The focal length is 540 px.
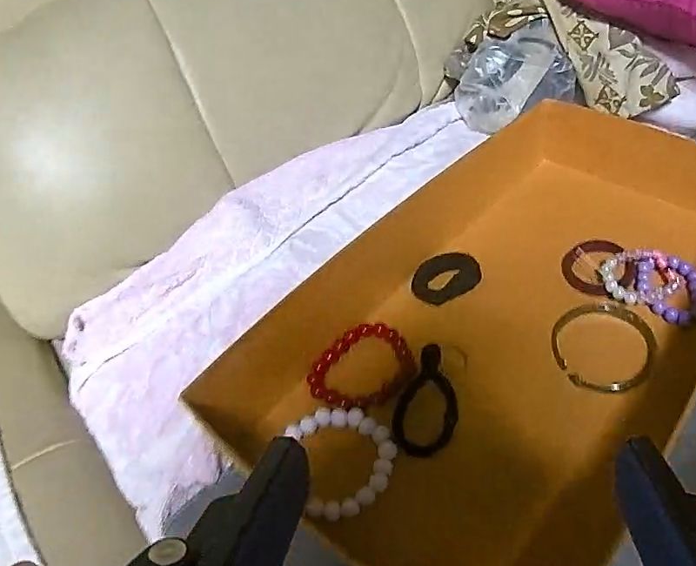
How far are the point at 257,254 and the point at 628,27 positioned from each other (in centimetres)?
47.4

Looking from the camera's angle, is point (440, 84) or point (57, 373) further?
point (440, 84)

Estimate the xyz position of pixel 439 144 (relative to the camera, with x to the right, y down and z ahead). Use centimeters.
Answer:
(8.6, -13.5, 50.4)

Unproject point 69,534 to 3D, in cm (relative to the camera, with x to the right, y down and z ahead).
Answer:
(-18.3, 14.9, 27.6)

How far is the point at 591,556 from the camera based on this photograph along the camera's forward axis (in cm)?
19.9

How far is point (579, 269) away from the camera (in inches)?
13.03

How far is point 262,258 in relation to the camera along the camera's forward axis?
407 mm

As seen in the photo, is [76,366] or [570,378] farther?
[76,366]

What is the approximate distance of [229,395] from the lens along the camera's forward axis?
0.894 feet

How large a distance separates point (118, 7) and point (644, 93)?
0.531 meters

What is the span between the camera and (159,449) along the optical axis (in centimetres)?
31.7

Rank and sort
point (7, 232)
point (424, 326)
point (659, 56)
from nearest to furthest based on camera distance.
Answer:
point (424, 326)
point (7, 232)
point (659, 56)

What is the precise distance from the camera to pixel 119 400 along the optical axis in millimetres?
362

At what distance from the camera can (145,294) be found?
0.404 m

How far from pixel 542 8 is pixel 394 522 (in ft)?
1.861

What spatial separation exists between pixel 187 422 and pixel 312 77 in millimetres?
326

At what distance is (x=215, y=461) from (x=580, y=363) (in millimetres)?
214

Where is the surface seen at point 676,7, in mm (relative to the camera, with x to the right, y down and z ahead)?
(310, -285, 408)

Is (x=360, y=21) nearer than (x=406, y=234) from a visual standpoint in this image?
No

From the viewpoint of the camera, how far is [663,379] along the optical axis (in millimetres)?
256

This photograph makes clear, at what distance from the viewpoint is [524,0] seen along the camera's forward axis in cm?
56.2

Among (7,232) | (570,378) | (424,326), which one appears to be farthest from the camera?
(7,232)

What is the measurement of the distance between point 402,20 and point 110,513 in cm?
52.6
